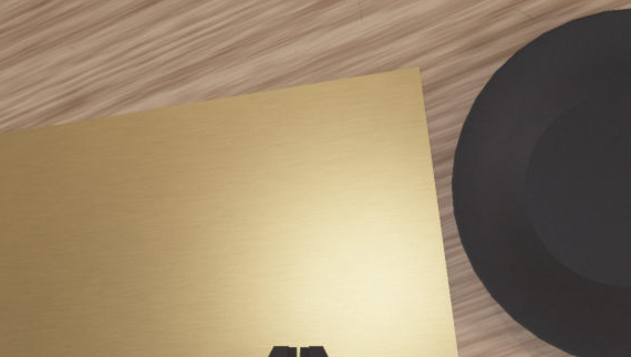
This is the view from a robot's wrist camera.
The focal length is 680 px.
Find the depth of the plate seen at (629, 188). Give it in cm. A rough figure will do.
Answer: 37 centimetres.
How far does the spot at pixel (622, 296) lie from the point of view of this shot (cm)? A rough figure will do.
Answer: 36 centimetres.
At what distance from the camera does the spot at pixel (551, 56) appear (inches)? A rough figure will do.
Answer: 14 inches.
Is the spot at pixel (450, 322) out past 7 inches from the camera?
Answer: Yes.
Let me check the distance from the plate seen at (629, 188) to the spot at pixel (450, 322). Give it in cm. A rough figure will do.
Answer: 12 centimetres.
